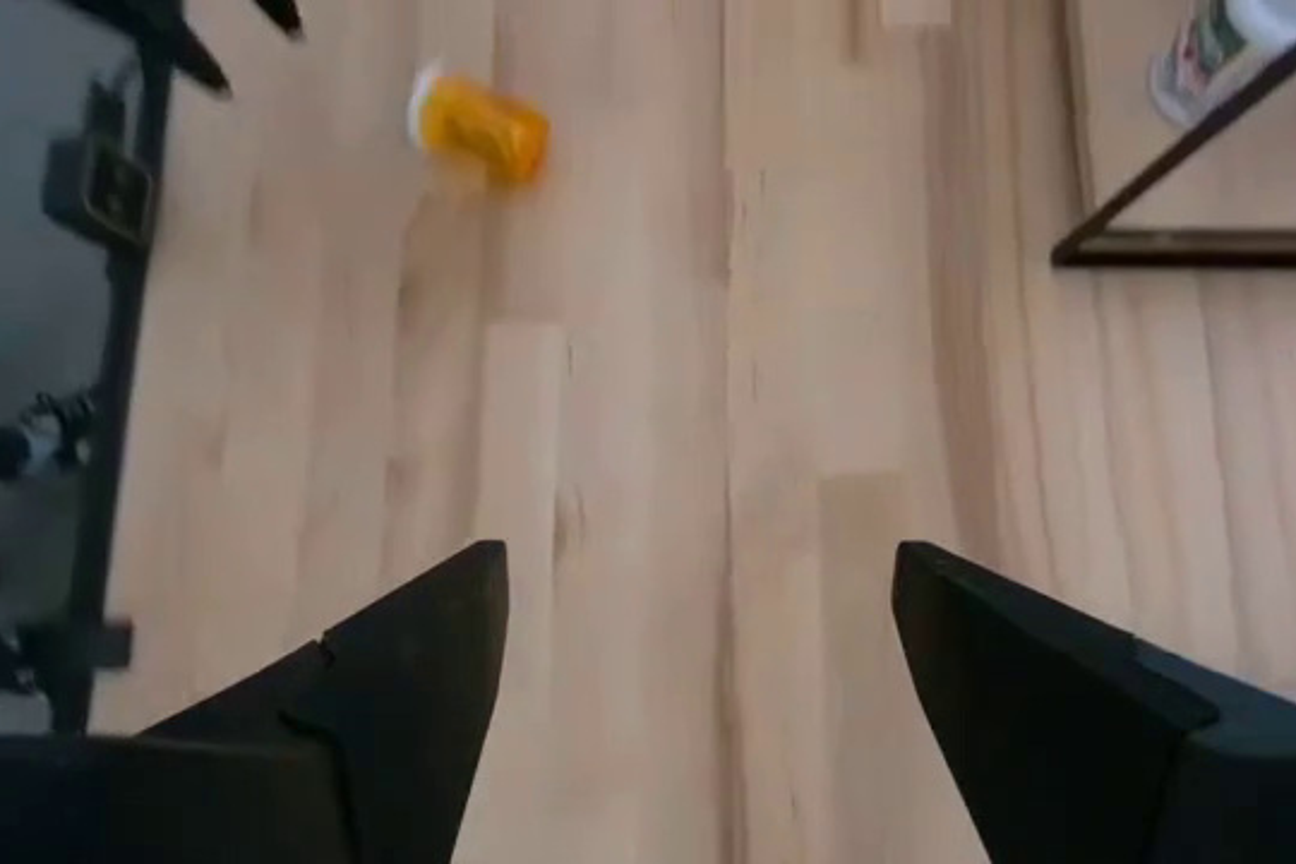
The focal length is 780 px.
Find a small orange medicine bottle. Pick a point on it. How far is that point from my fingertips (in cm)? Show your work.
Where the fingertips would meet: at (712, 571), depth ~ 10.9 cm
Small orange medicine bottle: at (476, 123), depth ~ 42.1 cm
Ahead = object depth - fingertip depth = 42.1 - 10.9 = 31.2 cm
Right of the fingertips ~ -9.8 cm
Down from the fingertips ~ -18.9 cm
Distance = sqrt(ahead**2 + right**2 + down**2) = sqrt(31.2**2 + (-9.8)**2 + (-18.9)**2) = 37.8 cm
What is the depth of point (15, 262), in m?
0.518
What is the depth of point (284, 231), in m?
0.450
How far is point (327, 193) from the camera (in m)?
0.453
